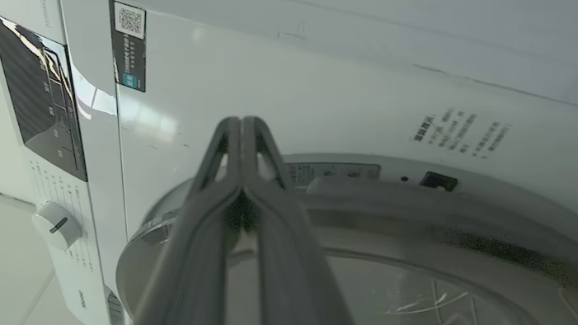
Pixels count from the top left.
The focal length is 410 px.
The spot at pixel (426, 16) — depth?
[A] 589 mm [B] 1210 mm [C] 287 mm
[C]
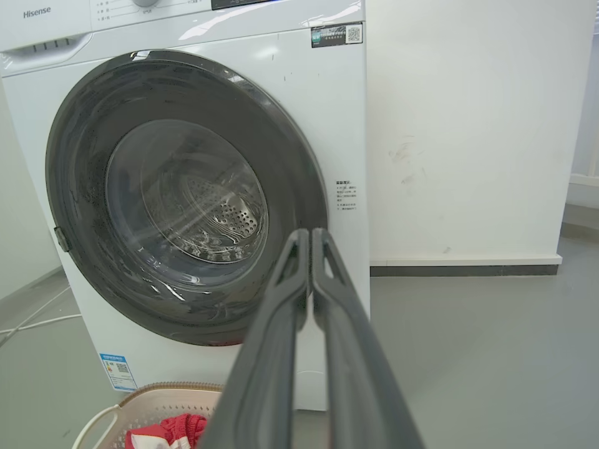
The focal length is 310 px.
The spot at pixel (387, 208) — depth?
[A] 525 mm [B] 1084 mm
[B]
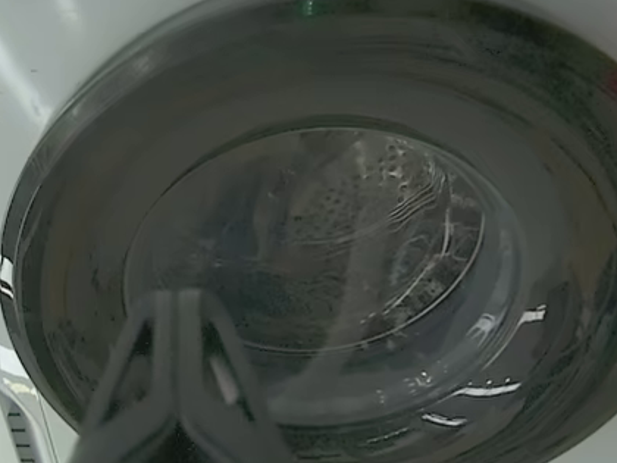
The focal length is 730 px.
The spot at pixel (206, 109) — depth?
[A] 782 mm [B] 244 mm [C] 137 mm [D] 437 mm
[D]
